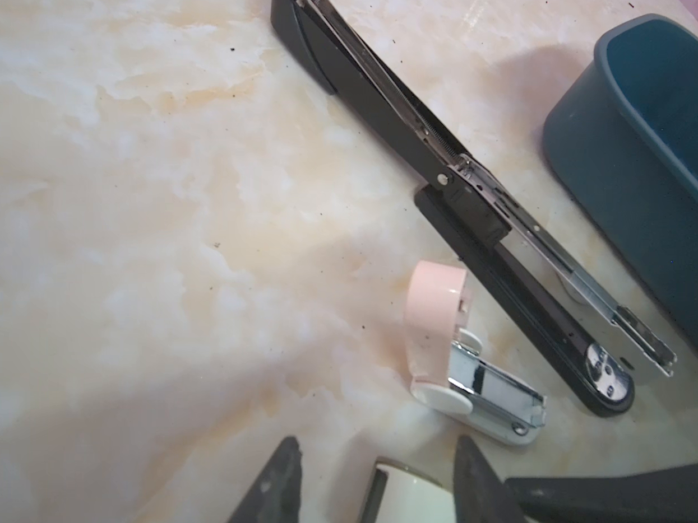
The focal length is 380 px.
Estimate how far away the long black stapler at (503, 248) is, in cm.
20.3
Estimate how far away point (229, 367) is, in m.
0.15
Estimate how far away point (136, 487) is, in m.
0.12
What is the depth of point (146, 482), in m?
0.12
